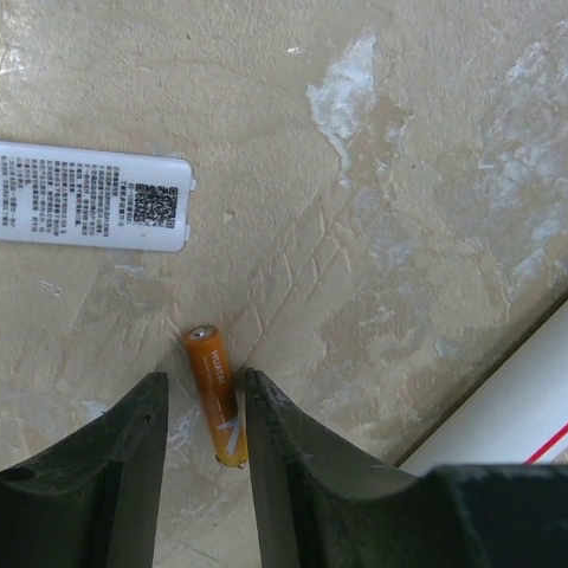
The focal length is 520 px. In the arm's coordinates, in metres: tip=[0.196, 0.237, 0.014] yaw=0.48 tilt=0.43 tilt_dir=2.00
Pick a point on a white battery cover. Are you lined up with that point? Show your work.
White battery cover: at (71, 195)
Going straight down, the gripper lands at: (203, 381)
Error right in the image ≈ -0.032 m
Error up in the image ≈ 0.054 m
Image right, in the arm's axes = (cos(yaw), sin(yaw)) = (cos(0.48), sin(0.48)) = (0.887, 0.462)
Image up, in the arm's axes = (-sin(yaw), cos(yaw)) = (-0.462, 0.887)
Move = error right × image right + error up × image up = -0.032 × (0.887, 0.462) + 0.054 × (-0.462, 0.887) = (-0.053, 0.033) m
Target = tip + move = (0.196, 0.237) + (-0.053, 0.033) = (0.143, 0.270) m
Distance to move = √((-0.053)² + 0.033²) = 0.062 m
Lined up (within 0.02 m)? 0.062 ≥ 0.02, so no
